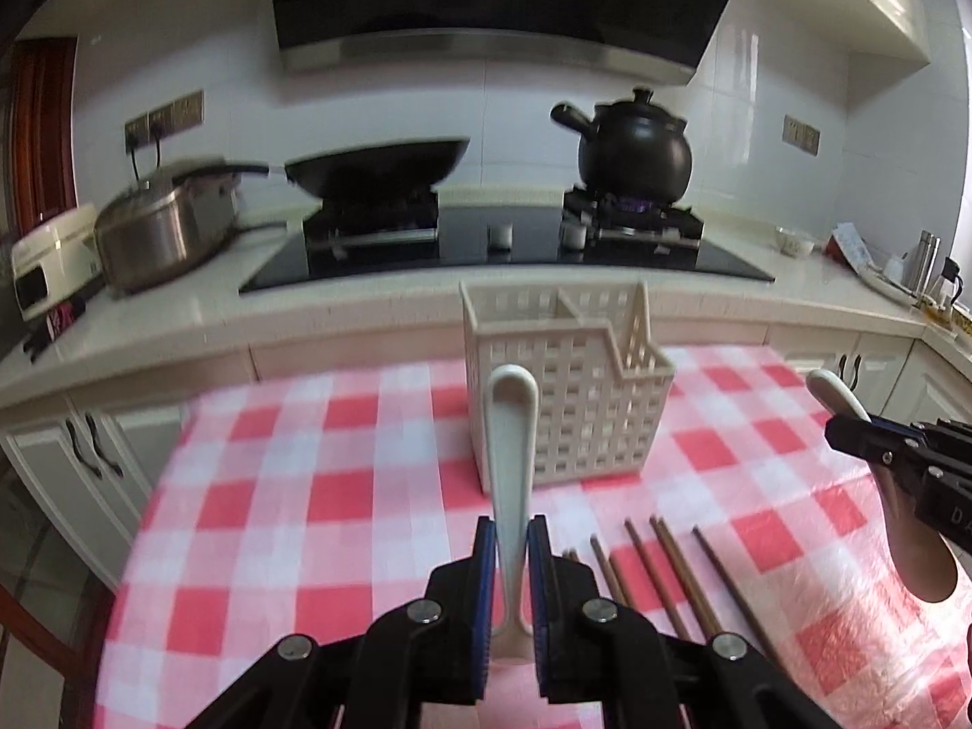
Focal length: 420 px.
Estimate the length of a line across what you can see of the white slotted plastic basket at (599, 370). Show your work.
Real size ≈ 15.4 cm
Opposite edges: (564, 286), (577, 479)
Size in pixels = √((577 − 564)² + (479 − 286)²) = 193 px
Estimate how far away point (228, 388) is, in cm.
44.1
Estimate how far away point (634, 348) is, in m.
0.334
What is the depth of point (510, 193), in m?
0.882
